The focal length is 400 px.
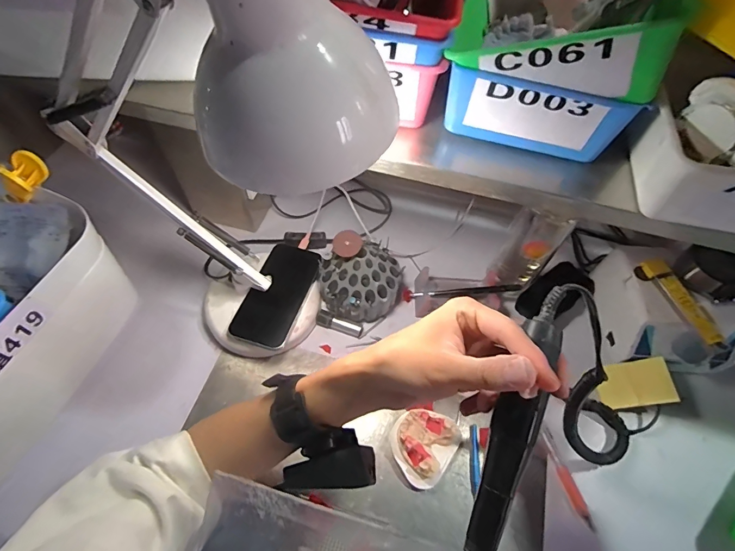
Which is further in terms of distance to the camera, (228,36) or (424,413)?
(424,413)

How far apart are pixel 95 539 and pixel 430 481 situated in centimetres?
28.9

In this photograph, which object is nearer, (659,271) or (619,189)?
(619,189)

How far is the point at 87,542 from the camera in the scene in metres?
0.27

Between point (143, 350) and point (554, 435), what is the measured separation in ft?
1.64

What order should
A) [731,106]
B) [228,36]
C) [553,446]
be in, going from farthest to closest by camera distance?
[553,446] > [731,106] > [228,36]

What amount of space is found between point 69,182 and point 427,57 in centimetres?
73.3

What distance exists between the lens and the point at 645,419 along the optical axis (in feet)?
1.51

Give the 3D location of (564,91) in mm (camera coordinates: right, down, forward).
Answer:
(145, -135, 292)

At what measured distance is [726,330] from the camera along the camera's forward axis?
0.45 metres

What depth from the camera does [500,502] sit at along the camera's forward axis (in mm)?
227

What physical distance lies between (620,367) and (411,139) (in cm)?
37.4

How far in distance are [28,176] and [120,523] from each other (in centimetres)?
34.2

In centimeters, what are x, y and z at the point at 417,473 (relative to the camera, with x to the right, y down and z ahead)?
(5.2, 20.5, 41.2)

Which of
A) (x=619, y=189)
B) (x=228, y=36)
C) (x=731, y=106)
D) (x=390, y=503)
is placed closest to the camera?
(x=228, y=36)

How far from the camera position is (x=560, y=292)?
0.850 ft

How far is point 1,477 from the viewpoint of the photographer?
0.41 m

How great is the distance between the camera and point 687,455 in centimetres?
44.3

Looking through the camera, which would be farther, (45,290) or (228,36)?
(45,290)

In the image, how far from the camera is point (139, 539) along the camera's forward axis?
286 millimetres

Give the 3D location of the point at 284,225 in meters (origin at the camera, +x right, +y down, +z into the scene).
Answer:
(-0.129, -0.077, 0.613)

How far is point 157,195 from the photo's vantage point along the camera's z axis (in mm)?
421

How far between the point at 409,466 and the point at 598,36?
15.91 inches
